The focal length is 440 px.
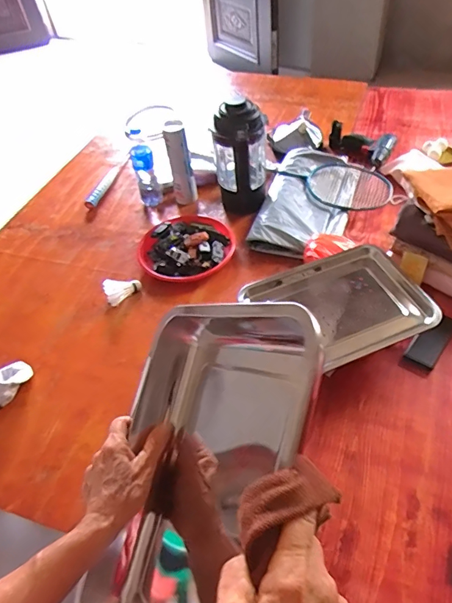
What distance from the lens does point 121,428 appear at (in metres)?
0.483

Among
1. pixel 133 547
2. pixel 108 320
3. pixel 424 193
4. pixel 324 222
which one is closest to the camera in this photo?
pixel 133 547

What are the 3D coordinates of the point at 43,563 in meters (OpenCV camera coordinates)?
(-0.155, 0.223, 0.372)

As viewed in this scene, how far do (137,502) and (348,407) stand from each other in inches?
20.55

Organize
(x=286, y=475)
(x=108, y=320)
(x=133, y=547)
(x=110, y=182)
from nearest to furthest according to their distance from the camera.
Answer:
(x=286, y=475)
(x=133, y=547)
(x=108, y=320)
(x=110, y=182)

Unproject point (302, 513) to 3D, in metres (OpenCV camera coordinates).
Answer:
(0.047, 0.131, 0.263)

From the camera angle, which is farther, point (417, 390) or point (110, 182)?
point (110, 182)

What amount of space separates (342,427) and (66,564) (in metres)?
0.558

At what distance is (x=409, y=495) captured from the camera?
719 mm

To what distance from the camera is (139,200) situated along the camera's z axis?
1387 mm

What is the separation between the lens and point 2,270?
122.9cm

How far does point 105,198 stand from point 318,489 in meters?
1.281

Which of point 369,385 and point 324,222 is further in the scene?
point 324,222

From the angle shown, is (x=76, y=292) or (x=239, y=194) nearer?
(x=76, y=292)

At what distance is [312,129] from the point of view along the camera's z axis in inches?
58.71

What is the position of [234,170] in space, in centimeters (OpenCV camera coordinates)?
(2.6, -36.5, 124.4)

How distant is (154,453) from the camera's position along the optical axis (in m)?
0.468

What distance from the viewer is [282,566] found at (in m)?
0.246

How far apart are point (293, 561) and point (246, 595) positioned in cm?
3.4

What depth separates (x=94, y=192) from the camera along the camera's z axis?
140.6cm

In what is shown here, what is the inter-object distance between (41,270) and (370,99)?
4.406ft

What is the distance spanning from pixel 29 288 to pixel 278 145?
91.5 cm

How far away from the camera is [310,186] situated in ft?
4.212
